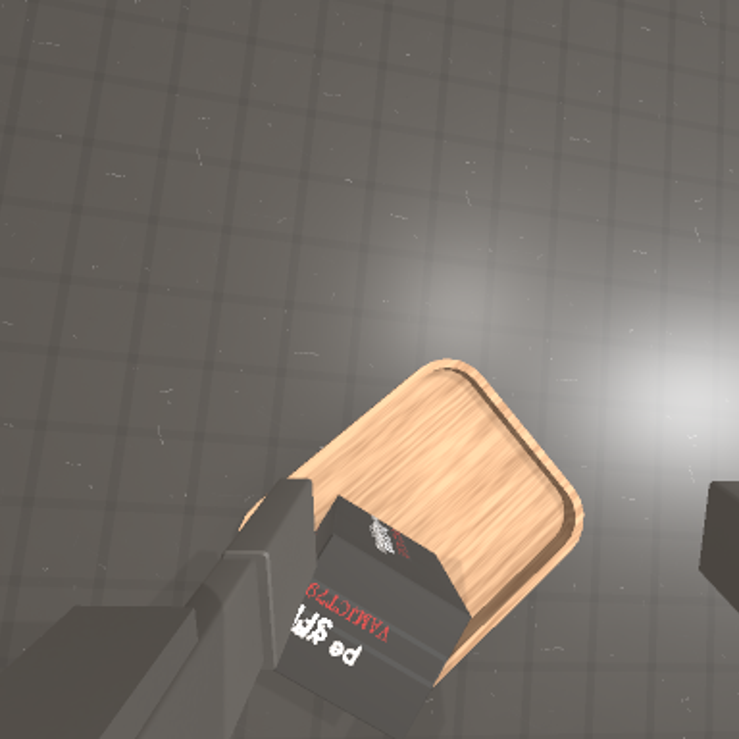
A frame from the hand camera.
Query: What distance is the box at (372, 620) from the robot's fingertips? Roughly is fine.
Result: Estimated at 4 inches.
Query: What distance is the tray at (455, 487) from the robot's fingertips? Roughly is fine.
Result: Estimated at 6 inches.
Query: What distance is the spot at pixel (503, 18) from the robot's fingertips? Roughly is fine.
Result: Estimated at 13 inches.
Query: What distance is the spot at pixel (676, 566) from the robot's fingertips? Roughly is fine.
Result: Estimated at 9 inches.
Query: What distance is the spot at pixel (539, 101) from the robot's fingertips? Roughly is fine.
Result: Estimated at 11 inches.
